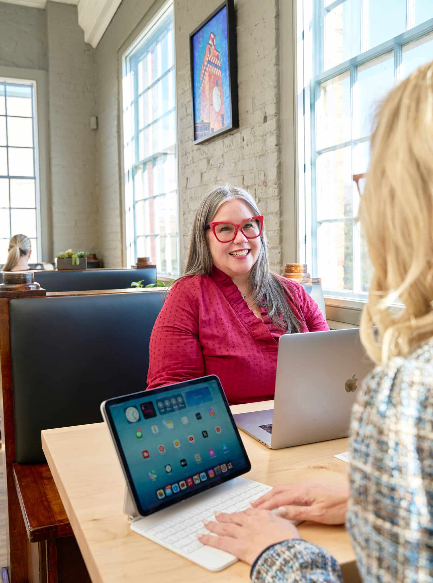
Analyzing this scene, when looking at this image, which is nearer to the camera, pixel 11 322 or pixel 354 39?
pixel 11 322

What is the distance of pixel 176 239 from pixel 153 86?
5.09 ft

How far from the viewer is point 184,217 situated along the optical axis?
4.21m

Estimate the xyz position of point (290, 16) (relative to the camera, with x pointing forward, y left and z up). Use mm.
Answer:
(2717, -373, 1397)

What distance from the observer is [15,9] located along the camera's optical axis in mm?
6391

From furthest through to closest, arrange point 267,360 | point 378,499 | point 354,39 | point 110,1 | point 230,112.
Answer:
1. point 110,1
2. point 230,112
3. point 354,39
4. point 267,360
5. point 378,499

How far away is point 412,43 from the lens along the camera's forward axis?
2123 mm

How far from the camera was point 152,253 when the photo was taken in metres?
5.28

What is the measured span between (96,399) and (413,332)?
1.50 meters

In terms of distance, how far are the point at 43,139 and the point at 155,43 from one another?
2.35 m

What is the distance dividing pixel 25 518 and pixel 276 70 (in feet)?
7.97

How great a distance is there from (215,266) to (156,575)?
47.2 inches

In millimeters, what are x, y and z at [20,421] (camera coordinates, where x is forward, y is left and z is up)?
(1745, 639, -425)

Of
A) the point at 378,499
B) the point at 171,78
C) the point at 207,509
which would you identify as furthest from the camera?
the point at 171,78

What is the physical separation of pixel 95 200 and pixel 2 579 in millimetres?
5455

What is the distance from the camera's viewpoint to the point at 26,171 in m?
6.71

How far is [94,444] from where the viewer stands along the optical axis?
1.13 metres

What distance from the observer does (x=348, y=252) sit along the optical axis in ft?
8.43

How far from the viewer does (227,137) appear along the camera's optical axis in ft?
11.3

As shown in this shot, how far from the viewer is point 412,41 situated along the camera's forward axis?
2119mm

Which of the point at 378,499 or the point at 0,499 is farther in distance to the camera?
the point at 0,499

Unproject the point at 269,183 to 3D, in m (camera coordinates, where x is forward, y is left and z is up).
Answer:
(2.98, -0.30, 0.60)

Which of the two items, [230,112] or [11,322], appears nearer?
[11,322]
